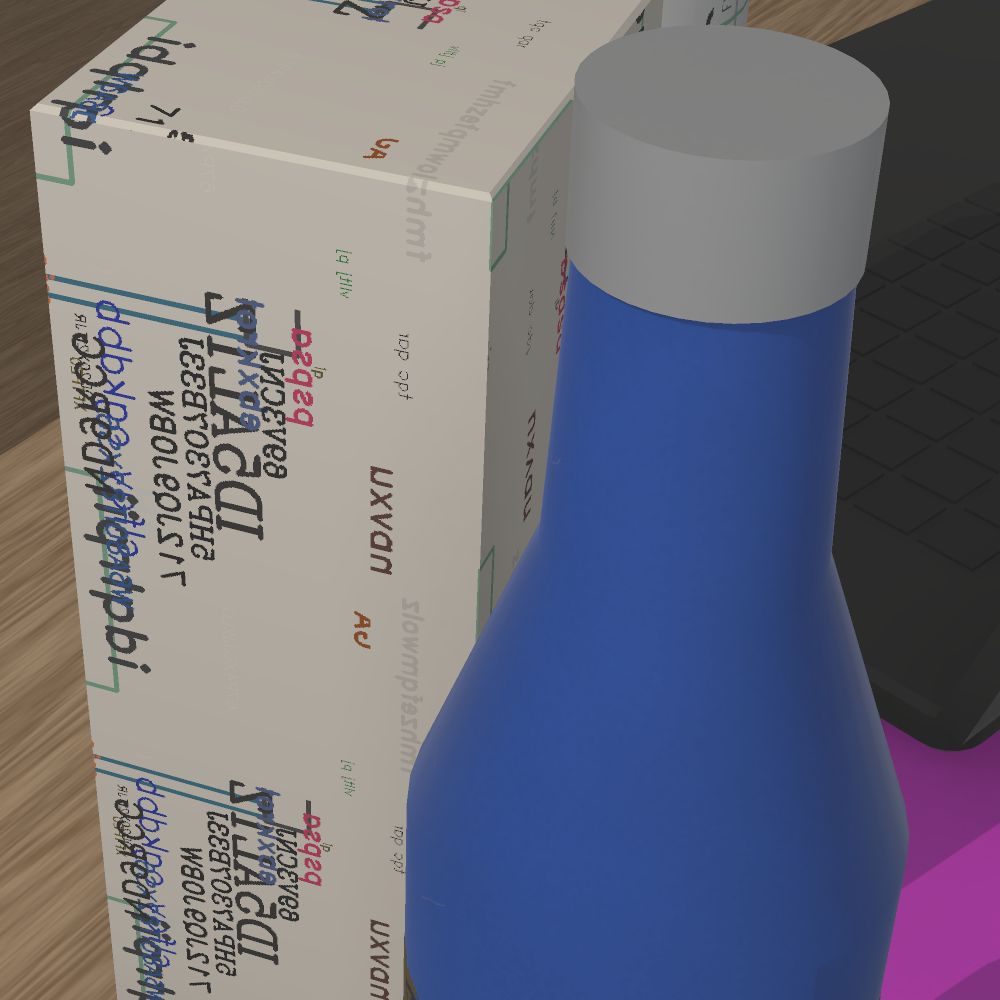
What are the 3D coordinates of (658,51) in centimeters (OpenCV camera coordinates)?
(1.6, -4.4, 21.5)

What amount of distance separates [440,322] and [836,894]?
9.0 cm

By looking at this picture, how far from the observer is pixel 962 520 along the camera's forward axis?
527 mm

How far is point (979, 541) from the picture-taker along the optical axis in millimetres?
521

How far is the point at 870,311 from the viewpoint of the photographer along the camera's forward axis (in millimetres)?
607

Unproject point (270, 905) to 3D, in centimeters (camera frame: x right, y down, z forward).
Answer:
(-3.7, 6.6, 35.7)

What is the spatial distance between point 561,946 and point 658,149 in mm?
91

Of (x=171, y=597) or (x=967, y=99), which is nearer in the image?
(x=171, y=597)

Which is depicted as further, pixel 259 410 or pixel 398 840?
pixel 398 840

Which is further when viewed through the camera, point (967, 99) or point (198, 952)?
point (967, 99)

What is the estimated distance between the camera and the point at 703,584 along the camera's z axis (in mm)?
224

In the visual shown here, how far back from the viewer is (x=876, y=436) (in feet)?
1.824

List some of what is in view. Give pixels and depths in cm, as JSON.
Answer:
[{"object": "bottle", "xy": [680, 573], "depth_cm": 22.3}]

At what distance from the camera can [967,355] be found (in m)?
0.590

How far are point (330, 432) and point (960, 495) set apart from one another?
0.273m

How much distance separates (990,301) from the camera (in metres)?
0.613

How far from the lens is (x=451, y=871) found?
0.814 ft

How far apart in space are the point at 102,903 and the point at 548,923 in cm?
21.5
